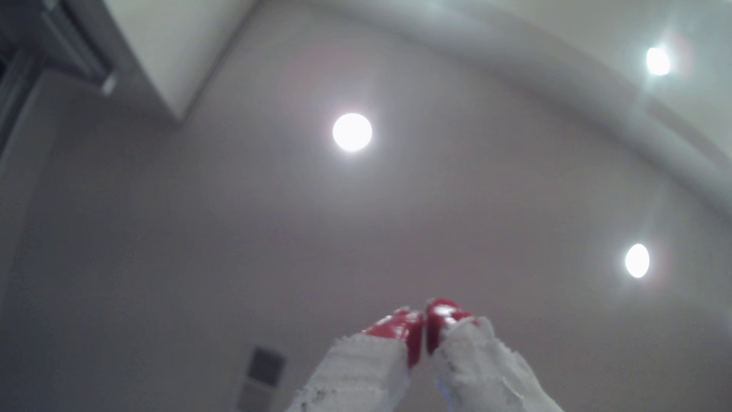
[request] What's the camera's distance to the point at (x=302, y=171)? Use millimetres.
[reply] 1012
[request] depth from camera for the point at (x=111, y=140)
Use millimetres.
[reply] 960
[request] From where this photo was taken, how far away is the point at (x=580, y=325)? Use millimetres.
[reply] 1056
[request] Could you estimate how far the point at (x=567, y=240) is from the camera? Use millimetres.
[reply] 1079
[request] Check whether the distance from the camera to the point at (x=44, y=386) is below 400 mm. Answer yes or no.
[reply] no
[request] Give me the depth of the point at (x=708, y=275). Use millimetres.
[reply] 1144
